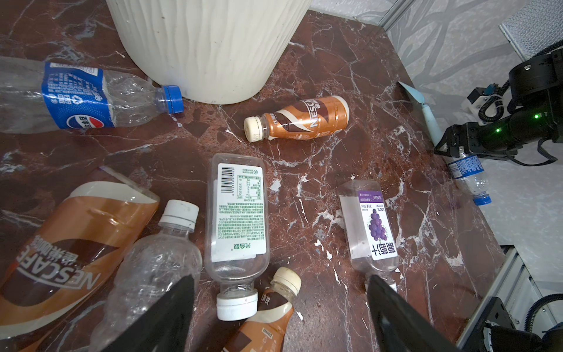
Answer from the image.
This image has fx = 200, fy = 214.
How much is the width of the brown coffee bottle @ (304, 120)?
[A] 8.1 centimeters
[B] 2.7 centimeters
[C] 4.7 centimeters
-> C
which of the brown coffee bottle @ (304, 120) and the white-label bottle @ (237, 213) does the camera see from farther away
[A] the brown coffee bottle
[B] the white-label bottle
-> A
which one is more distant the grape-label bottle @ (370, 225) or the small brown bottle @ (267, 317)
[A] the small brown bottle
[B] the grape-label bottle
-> B
